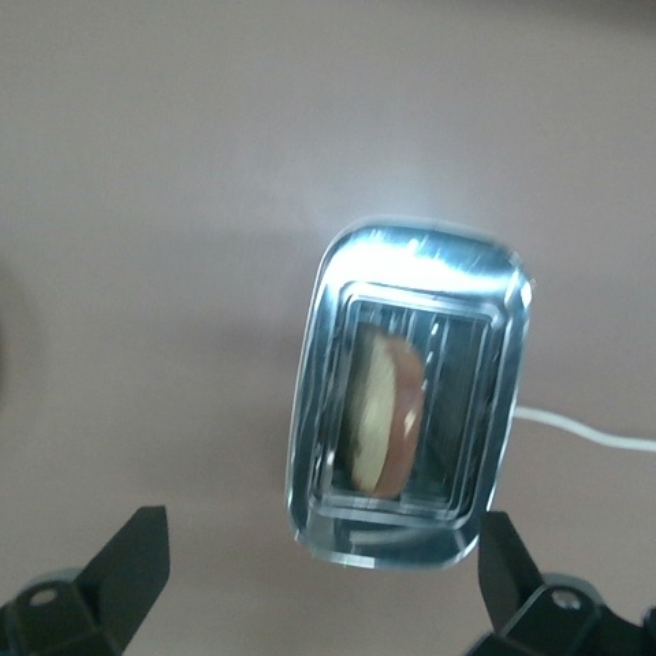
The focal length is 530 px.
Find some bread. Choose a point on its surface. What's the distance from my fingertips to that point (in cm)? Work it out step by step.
Where the fingertips would meet: pixel (329, 522), depth ≈ 16.4 cm
Bread: pixel (386, 376), depth ≈ 34.1 cm
Ahead = object depth - fingertip depth = 34.1 - 16.4 = 17.7 cm
Right of the fingertips ≈ 2.5 cm
Down from the fingertips ≈ -3.0 cm
Straight-line distance = √(ahead² + right² + down²) = √(17.7² + 2.5² + (-3.0)²) = 18.1 cm
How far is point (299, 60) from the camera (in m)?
0.510
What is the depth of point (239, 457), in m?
0.556
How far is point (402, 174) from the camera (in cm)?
52.9
